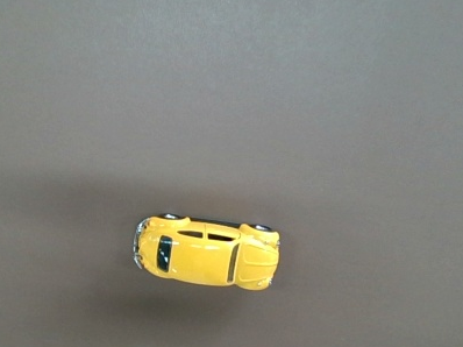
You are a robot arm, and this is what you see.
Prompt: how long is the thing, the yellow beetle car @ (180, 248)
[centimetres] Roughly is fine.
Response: 11 cm

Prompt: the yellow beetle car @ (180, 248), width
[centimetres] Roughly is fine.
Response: 5 cm

